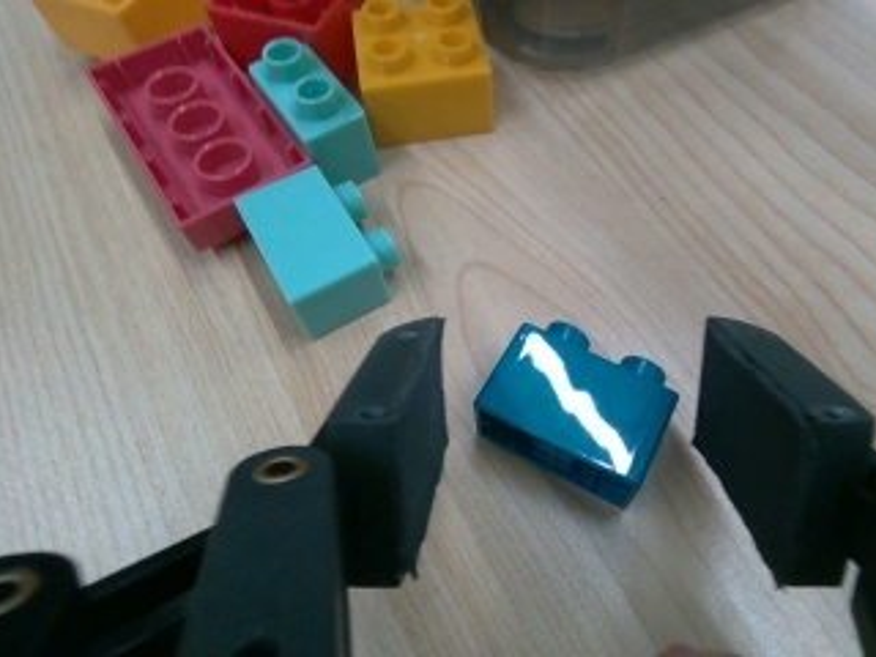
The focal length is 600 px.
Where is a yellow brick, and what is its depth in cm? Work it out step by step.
Location: (420, 69)
Opposite edges: (360, 76), (488, 59)
Size in the image = √((488 - 360)² + (76 - 59)²) = 129 px
Physical size ≈ 3.0 cm
Distance from the camera = focal length · physical size / size in the image = 600 · 3.0 / 129 = 14.0 cm
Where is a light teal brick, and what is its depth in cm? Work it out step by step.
Location: (318, 250)
Opposite edges: (291, 177), (359, 314)
Size in the image = √((359 - 291)² + (314 - 177)²) = 153 px
Physical size ≈ 3.3 cm
Distance from the camera = focal length · physical size / size in the image = 600 · 3.3 / 153 = 12.9 cm
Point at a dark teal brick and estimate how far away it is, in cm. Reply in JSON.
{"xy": [576, 411], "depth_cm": 9.0}
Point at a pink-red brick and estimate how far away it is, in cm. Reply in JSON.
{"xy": [198, 149], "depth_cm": 14.0}
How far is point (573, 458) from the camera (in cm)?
8.8
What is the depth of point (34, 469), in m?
0.112
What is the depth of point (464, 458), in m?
0.114
